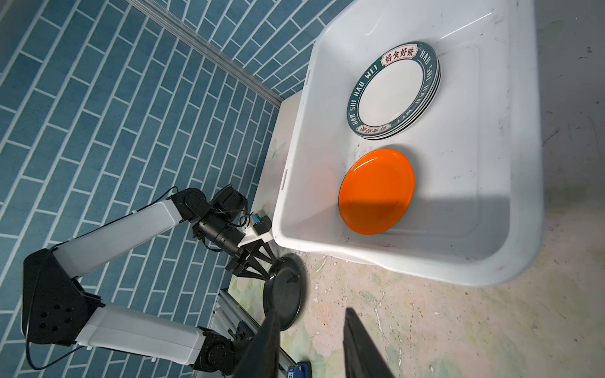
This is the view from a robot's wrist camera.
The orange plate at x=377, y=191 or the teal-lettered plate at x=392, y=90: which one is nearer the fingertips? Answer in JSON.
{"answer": "orange plate"}
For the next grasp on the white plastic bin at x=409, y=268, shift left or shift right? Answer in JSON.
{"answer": "right"}
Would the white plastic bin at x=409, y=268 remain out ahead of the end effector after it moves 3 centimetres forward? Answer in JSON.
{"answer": true}
